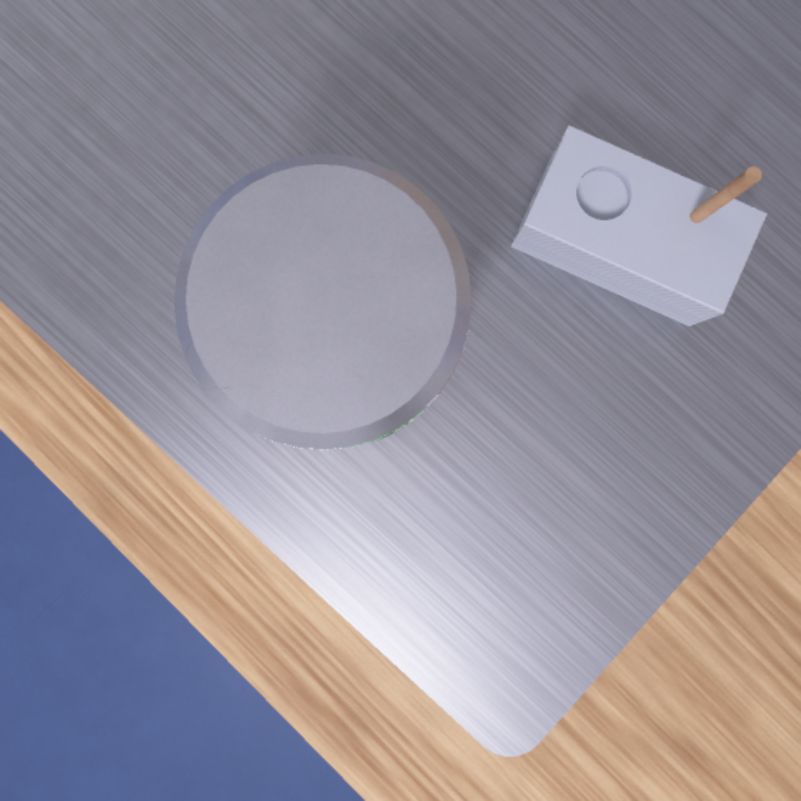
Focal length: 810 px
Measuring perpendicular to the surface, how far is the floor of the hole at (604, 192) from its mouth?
5 mm
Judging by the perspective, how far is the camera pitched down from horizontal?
88 deg
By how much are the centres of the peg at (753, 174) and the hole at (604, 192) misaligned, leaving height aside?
33 mm
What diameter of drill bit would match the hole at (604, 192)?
19 mm
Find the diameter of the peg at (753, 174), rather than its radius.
5 mm
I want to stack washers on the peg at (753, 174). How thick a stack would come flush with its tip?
44 mm
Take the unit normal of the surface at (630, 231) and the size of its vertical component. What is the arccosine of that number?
0 deg
